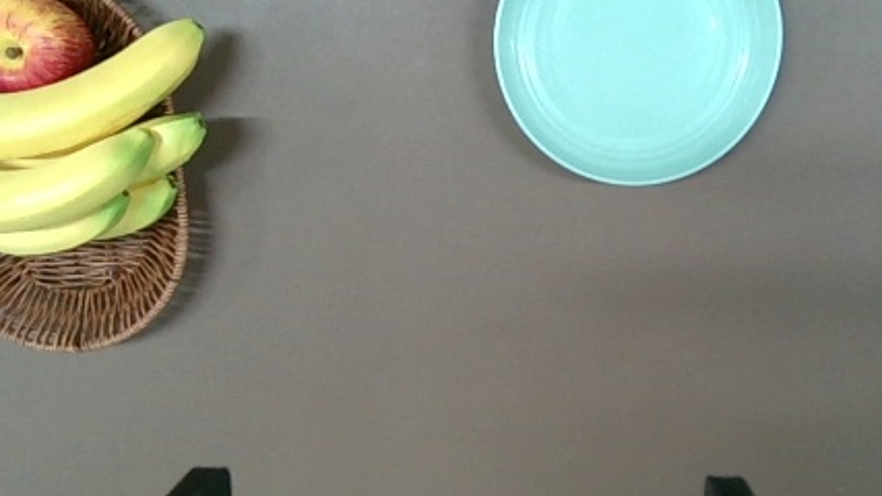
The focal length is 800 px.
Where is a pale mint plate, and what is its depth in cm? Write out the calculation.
Location: (637, 36)
Edges: (494, 38), (783, 38)
Size in pixels = 783 - 494 = 289 px
Actual size ≈ 19.9 cm
Depth = focal length × actual size / size in pixels = 800 × 19.9 / 289 = 55.1 cm
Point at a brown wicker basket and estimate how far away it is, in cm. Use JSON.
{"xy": [48, 294], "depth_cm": 60.7}
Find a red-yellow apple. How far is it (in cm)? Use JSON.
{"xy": [27, 36], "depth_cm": 51.1}
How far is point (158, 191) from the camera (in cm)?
55.3
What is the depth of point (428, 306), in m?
0.619
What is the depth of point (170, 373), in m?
0.633
